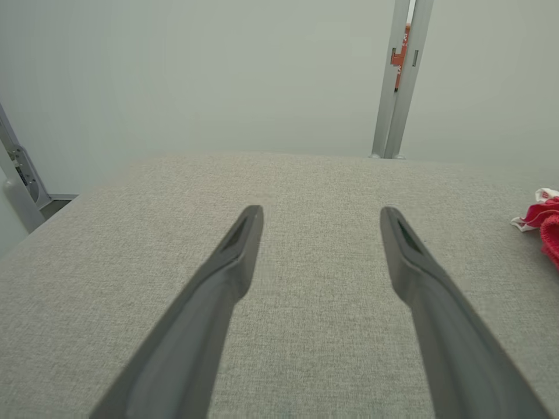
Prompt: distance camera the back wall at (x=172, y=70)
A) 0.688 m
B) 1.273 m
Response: A) 0.688 m

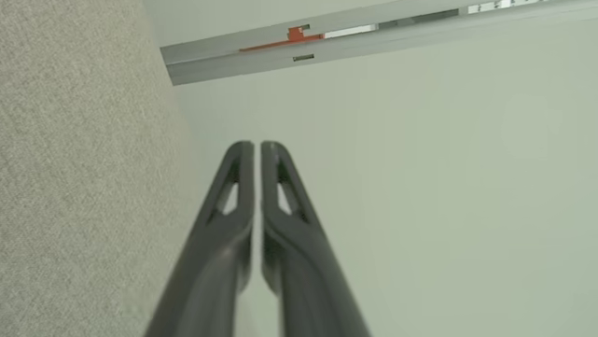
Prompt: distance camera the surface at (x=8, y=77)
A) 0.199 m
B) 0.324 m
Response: A) 0.199 m

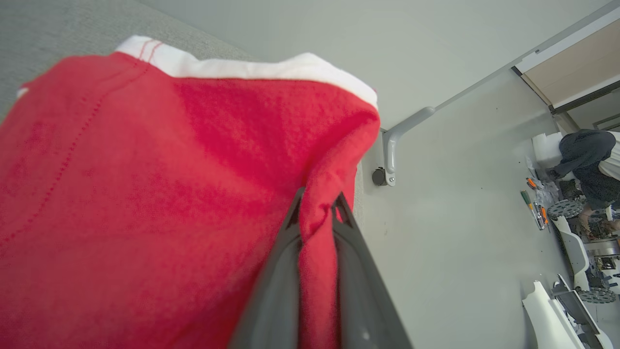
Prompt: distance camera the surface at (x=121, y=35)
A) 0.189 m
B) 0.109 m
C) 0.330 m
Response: A) 0.189 m

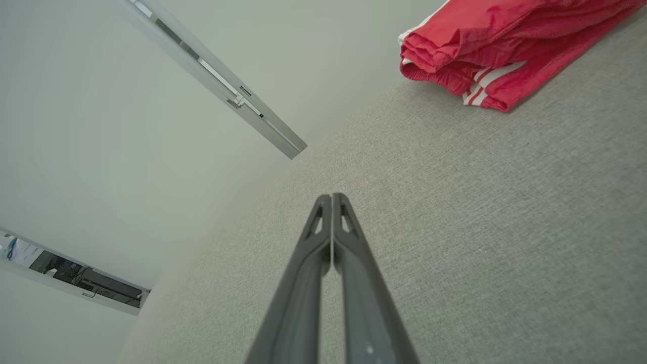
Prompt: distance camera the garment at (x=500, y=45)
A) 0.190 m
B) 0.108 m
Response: A) 0.190 m

